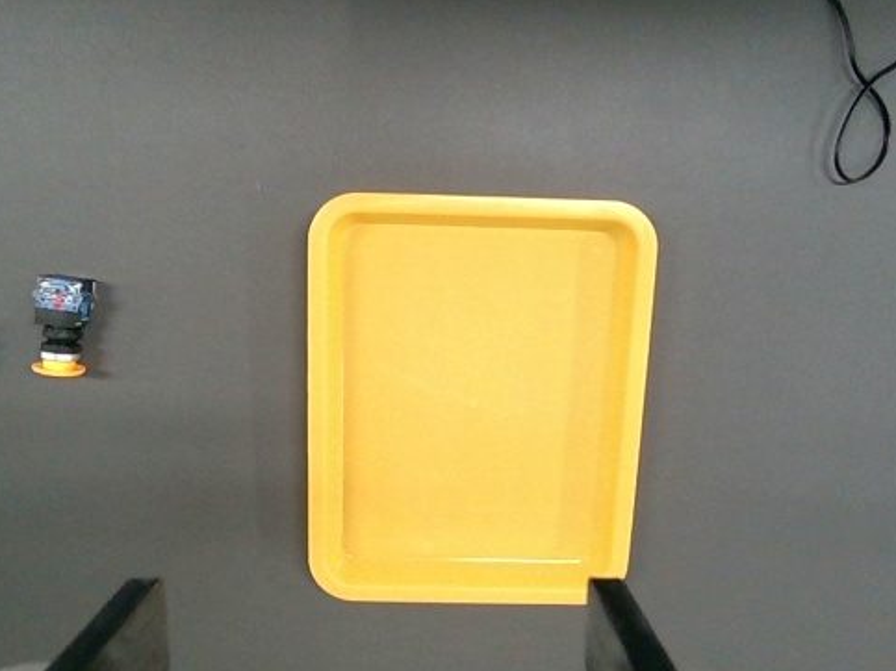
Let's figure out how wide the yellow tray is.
The yellow tray is roughly 264 mm across.
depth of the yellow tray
In camera coordinates, the yellow tray has a depth of 583 mm.
